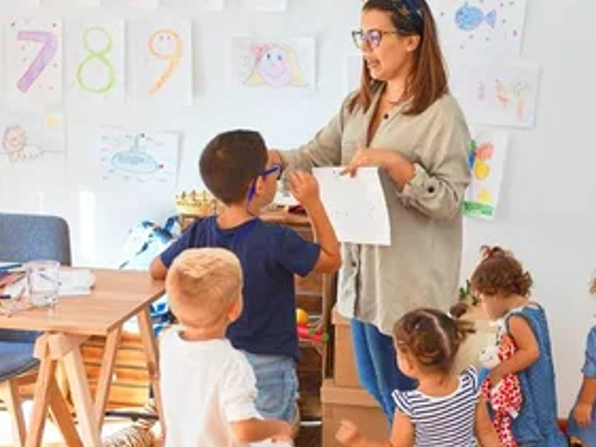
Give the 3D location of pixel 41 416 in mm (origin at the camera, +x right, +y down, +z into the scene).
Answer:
(-590, 445, 2695)

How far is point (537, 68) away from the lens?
393 centimetres

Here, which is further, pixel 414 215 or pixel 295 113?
pixel 295 113

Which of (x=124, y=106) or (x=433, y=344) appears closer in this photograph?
(x=433, y=344)

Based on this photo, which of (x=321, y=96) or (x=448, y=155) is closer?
(x=448, y=155)

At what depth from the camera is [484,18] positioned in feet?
12.9

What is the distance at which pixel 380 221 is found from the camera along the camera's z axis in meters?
2.79

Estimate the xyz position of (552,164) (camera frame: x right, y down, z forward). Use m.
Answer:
(0.88, -0.21, 3.98)

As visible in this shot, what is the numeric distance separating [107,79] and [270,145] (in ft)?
2.07

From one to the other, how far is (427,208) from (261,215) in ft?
3.94

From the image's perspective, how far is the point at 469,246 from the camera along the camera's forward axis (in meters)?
4.08

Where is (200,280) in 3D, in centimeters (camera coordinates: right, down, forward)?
(-19, 12, 234)

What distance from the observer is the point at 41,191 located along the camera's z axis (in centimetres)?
438

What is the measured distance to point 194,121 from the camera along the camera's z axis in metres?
4.22

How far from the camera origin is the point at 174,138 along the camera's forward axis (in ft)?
13.9

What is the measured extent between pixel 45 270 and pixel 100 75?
5.01ft

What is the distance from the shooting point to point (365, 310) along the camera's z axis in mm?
2928

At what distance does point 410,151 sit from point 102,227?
1830mm

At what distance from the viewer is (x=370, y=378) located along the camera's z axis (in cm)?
309

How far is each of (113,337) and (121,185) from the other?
5.35 ft

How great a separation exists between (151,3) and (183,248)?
5.36 ft
